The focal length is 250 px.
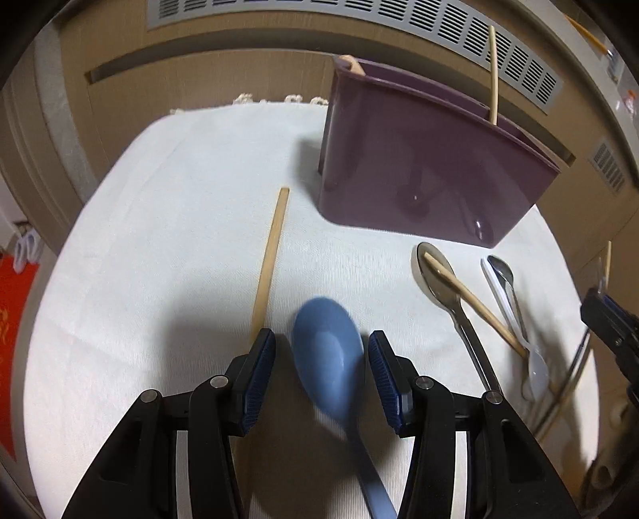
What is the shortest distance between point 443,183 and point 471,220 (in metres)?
0.052

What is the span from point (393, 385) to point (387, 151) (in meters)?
0.116

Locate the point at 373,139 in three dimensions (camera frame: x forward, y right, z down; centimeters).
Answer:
(11.6, 2.8, -7.0)

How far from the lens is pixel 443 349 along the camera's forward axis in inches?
5.38

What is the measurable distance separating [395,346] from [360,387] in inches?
1.48

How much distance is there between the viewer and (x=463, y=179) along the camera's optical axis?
133 mm

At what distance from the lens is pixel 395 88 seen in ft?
0.290

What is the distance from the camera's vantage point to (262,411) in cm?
10.5

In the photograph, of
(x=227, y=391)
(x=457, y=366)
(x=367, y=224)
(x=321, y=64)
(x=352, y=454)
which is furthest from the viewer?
(x=321, y=64)

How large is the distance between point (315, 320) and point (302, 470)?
0.255ft

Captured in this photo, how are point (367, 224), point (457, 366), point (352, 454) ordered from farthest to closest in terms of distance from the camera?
point (367, 224) > point (457, 366) > point (352, 454)

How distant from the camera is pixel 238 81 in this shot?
0.750 ft

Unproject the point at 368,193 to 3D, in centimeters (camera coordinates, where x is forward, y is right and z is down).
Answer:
(15.0, 3.1, -4.9)

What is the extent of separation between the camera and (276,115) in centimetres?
24.6

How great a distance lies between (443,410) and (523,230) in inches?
11.45

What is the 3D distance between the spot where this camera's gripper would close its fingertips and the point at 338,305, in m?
0.022

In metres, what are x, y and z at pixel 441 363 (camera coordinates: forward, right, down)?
(0.131, 0.075, 0.057)

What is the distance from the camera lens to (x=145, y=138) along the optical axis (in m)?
0.207

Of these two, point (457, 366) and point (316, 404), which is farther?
point (457, 366)

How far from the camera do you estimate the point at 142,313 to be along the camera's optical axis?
0.383 feet

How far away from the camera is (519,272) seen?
0.187 m

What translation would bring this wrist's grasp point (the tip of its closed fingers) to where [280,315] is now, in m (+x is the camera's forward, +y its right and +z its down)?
(0.002, -0.022, -0.010)

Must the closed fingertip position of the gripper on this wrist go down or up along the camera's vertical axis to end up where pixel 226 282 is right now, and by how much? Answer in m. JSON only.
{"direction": "up", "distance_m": 0.028}

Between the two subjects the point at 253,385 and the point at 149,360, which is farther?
the point at 149,360

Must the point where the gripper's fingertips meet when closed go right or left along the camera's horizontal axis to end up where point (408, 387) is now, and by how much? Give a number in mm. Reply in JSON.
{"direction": "right", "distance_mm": 30}

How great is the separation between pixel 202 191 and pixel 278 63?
196 mm

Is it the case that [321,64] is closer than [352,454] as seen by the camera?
No
